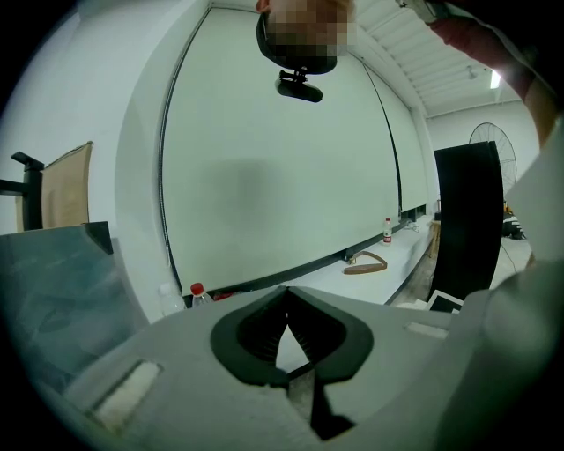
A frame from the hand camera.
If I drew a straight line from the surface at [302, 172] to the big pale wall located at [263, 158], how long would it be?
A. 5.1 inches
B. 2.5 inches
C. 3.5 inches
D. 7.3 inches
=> D.
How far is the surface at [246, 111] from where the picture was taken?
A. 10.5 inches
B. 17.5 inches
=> B.
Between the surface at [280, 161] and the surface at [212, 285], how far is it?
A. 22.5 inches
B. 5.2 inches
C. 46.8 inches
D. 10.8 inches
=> A.
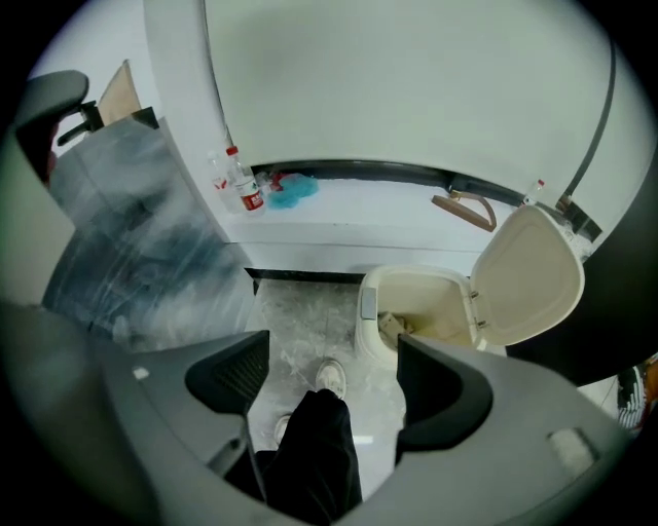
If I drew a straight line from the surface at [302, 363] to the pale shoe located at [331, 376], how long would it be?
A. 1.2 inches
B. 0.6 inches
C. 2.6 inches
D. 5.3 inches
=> D.
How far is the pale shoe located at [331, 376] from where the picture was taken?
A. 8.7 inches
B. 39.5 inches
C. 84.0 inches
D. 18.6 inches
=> D.
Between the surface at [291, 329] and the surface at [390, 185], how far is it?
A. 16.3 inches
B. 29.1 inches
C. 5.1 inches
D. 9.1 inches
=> B.
